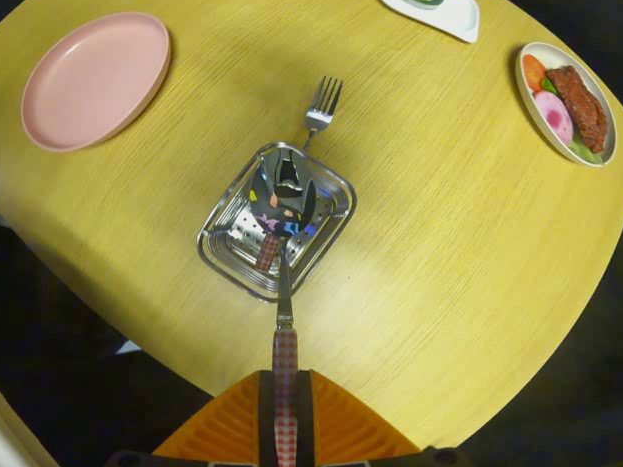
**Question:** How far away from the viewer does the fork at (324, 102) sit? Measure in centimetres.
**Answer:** 29.3

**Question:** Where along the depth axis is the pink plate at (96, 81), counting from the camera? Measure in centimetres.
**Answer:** 27.8

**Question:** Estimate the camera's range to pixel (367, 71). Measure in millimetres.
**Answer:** 302

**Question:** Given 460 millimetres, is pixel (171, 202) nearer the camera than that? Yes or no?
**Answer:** Yes.

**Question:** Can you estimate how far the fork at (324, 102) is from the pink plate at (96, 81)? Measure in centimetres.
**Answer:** 26.3

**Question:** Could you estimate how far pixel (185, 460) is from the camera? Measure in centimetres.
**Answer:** 5.8

